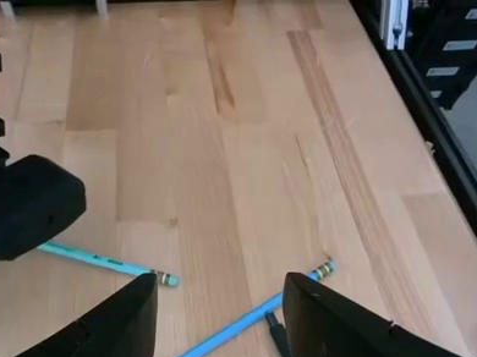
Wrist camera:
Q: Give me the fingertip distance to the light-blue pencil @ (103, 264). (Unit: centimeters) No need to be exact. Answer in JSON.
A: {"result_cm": 19}
